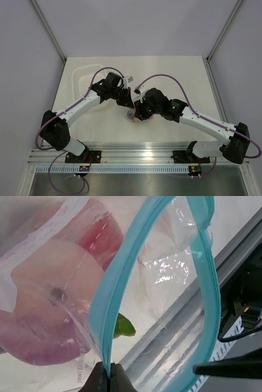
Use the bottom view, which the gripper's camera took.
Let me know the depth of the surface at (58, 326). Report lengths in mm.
184 mm
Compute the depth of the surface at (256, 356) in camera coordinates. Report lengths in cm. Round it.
17 cm
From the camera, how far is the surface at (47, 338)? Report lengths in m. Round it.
0.19 m
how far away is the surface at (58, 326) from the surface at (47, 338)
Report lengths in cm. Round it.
1 cm
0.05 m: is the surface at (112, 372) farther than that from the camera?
Yes
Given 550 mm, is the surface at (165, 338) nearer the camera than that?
Yes
